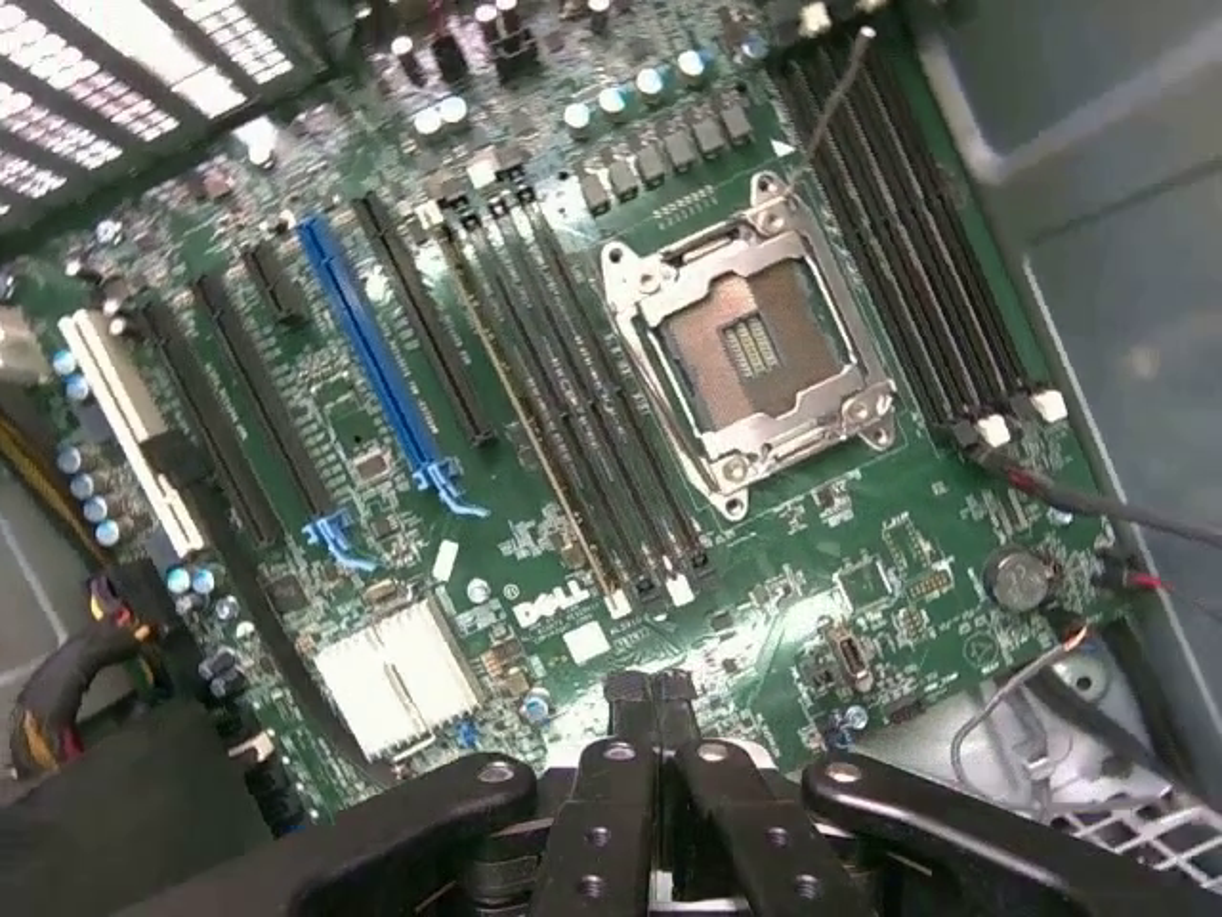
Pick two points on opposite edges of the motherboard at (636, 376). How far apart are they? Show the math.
Physical span ≈ 30.8 cm
Edges: (164, 581), (986, 225)
Span in the image = √((986 - 164)² + (581 - 225)²) = 896 px
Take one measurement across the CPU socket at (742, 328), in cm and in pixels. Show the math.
Physical span ≈ 8.3 cm
Edges: (698, 233), (803, 458)
Span in the image = √((803 - 698)² + (458 - 233)²) = 248 px
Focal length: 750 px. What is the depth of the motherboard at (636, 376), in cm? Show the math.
Distance from the camera = focal length × physical span / span in the image = 750 × 30.8 / 896 = 25.8 cm
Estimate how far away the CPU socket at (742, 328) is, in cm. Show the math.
Distance from the camera = focal length × physical span / span in the image = 750 × 8.3 / 248 = 25.1 cm
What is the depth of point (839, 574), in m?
0.265
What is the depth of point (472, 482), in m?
0.262
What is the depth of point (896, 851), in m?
0.094
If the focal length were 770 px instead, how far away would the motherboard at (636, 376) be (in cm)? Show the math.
Distance from the camera = focal length × physical span / span in the image = 770 × 30.8 / 896 = 26.5 cm
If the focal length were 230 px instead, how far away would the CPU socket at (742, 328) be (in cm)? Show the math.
Distance from the camera = focal length × physical span / span in the image = 230 × 8.3 / 248 = 7.7 cm
